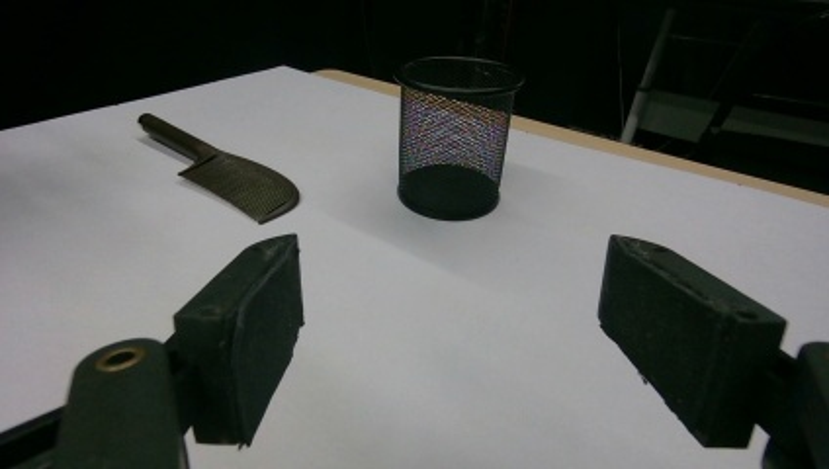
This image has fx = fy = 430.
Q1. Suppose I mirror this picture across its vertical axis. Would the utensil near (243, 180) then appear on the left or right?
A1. right

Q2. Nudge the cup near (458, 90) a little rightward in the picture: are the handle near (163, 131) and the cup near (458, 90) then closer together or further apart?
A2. further apart

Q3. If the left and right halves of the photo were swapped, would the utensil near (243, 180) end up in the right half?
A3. yes

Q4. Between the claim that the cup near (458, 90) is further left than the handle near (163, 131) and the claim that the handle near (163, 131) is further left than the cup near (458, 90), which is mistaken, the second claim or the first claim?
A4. the first claim

